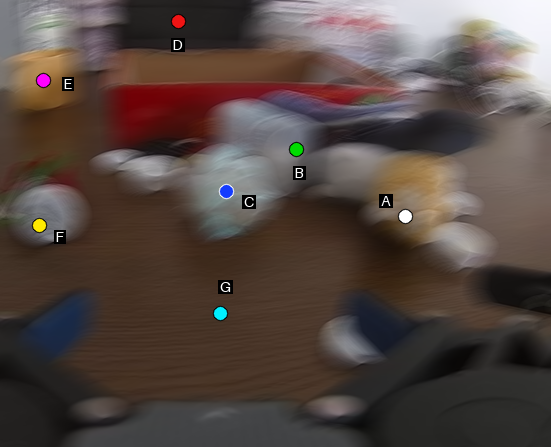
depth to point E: 45.1 cm
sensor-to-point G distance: 22.2 cm
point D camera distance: 66.9 cm
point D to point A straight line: 61.6 cm
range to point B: 32.2 cm
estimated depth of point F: 23.6 cm
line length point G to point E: 43.7 cm
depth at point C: 25.5 cm
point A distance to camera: 25.7 cm
